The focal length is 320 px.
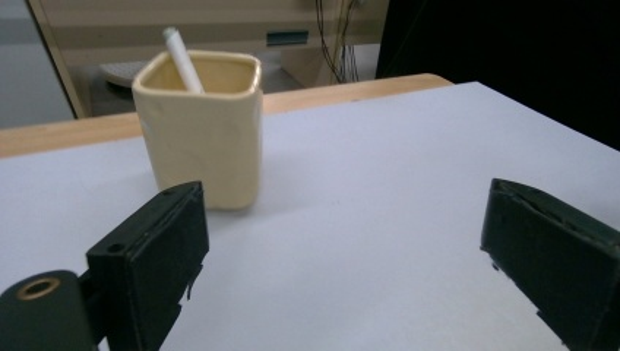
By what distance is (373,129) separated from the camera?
16.38 inches

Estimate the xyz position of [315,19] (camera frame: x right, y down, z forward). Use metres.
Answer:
(0.022, -0.741, 1.501)

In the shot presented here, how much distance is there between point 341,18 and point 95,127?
4.716 ft

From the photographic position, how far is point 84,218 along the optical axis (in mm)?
256

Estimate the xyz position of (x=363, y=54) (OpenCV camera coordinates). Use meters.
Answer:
(0.337, -0.772, 2.021)

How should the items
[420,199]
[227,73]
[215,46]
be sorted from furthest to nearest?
[215,46] > [420,199] > [227,73]

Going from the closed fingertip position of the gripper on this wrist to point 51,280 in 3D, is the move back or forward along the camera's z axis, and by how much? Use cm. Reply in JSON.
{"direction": "back", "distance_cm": 5.5}

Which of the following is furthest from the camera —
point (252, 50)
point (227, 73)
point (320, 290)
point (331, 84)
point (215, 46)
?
point (331, 84)

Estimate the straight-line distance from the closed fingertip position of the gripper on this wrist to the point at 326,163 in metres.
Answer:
0.236

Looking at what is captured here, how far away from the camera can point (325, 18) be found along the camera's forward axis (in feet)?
4.980

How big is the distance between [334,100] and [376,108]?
79 millimetres

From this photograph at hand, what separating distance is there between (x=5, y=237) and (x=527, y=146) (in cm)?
56.0

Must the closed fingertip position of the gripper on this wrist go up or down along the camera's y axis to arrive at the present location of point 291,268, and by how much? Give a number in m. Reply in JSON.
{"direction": "down", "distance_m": 0.063}

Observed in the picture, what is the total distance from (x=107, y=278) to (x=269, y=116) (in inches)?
14.54

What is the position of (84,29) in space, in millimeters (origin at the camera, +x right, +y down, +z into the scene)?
(-785, -506, 1090)

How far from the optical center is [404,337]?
0.208 m

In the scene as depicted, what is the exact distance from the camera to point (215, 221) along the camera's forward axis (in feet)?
0.878

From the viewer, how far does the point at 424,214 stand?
0.302 metres

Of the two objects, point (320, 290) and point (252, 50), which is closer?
point (320, 290)

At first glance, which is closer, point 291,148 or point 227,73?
point 227,73

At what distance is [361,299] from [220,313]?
0.098 meters

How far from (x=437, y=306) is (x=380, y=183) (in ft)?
0.447

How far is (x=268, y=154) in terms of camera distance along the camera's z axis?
1.150ft

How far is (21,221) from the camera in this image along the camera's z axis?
0.247 m

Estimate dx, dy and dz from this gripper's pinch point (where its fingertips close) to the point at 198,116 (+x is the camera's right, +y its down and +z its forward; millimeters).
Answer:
(-83, -47, 95)

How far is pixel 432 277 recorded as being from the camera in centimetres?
24.7

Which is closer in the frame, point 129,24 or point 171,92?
point 171,92
